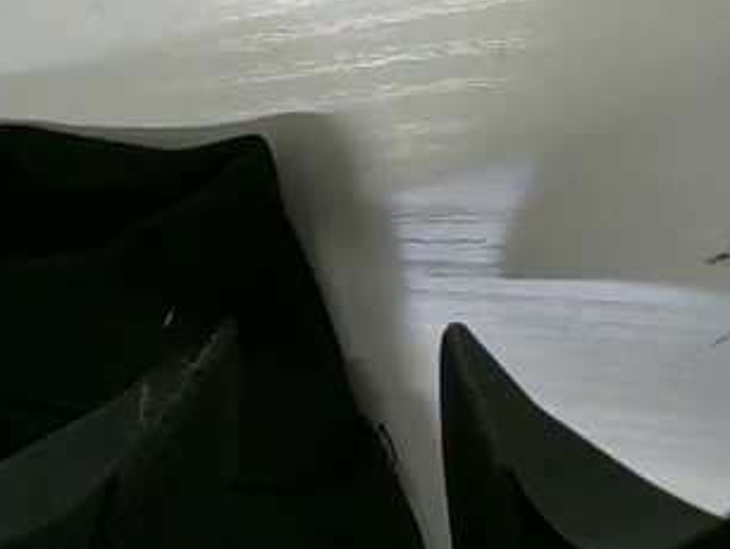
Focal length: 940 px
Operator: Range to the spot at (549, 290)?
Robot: roughly 156 mm
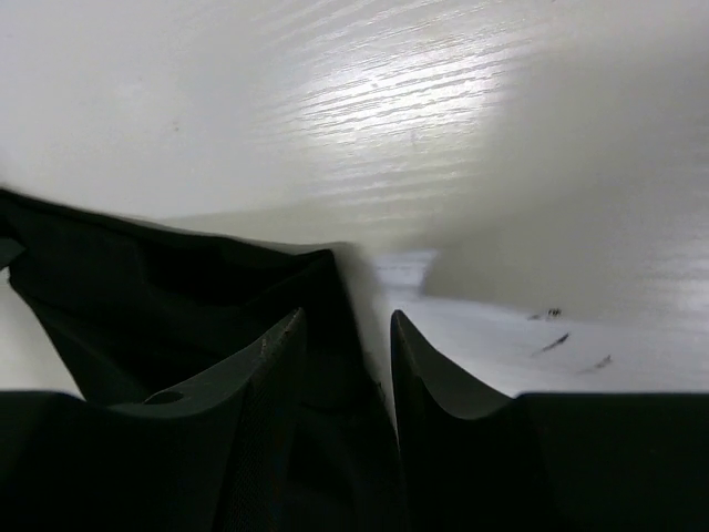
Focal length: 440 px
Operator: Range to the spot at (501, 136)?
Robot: roughly 117 mm
